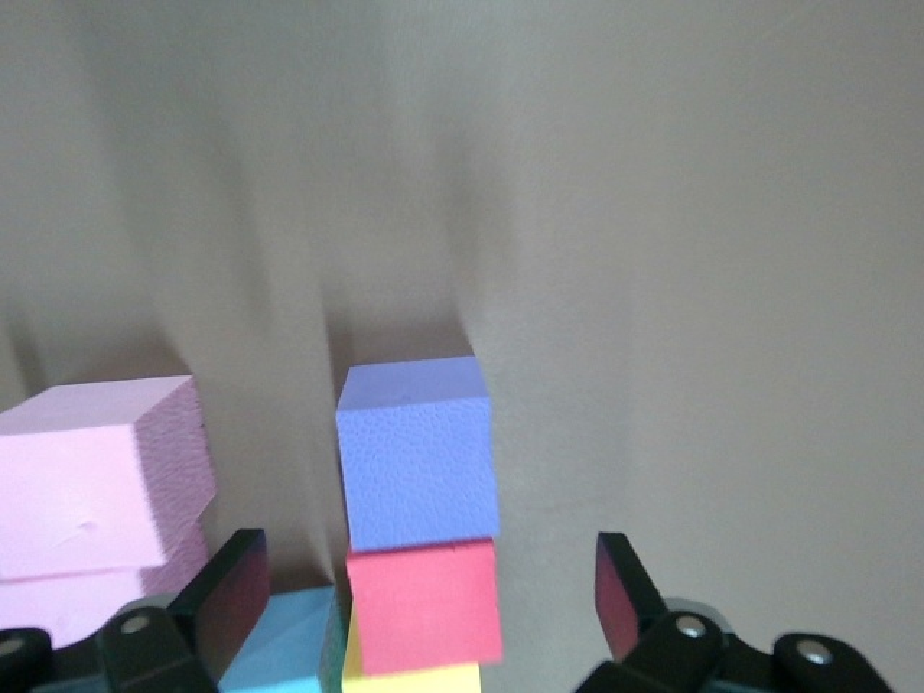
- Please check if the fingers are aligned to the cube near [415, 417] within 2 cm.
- No.
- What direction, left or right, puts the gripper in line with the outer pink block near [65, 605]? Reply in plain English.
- The side of the gripper that the outer pink block near [65, 605] is on is the left.
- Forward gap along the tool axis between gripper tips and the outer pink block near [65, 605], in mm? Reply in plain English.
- Counting only the direction the gripper points, the outer pink block near [65, 605] is ahead of the jaw tips by 51 mm.
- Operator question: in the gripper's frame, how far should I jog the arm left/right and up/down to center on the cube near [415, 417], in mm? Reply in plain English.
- To line the gripper up with the cube near [415, 417] in its own frame, it should move 8 mm to the left and 35 mm up.
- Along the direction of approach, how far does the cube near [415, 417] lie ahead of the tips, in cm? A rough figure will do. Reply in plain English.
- Measured along the approach axis, the fingertips are short of the cube near [415, 417] by 4 cm.
